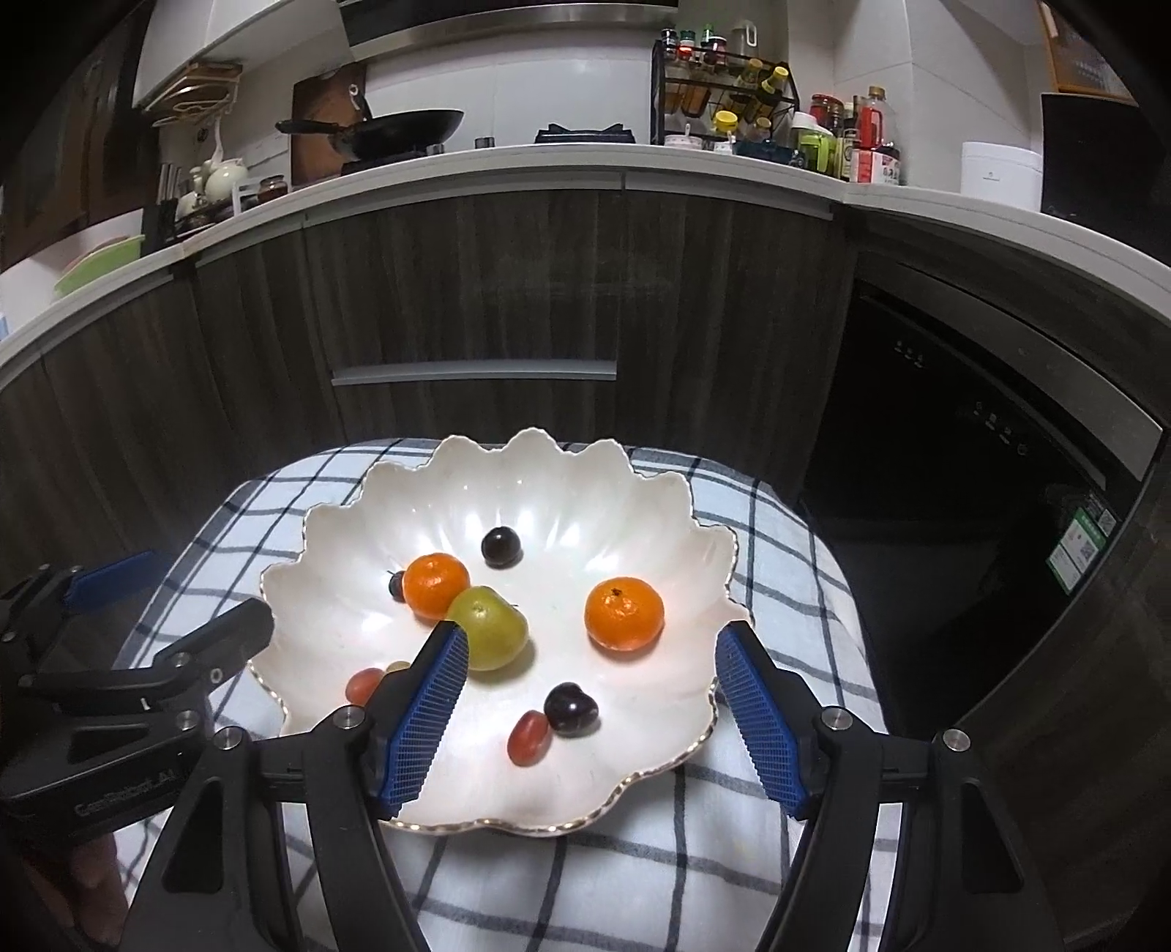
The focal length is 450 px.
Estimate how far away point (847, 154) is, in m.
0.57
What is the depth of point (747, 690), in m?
0.09
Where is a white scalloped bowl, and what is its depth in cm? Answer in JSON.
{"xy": [555, 482], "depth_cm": 33.6}
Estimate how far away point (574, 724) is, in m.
0.21
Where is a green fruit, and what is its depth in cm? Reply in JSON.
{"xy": [490, 629], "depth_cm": 22.6}
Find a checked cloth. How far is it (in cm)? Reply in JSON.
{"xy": [769, 528], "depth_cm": 34.7}
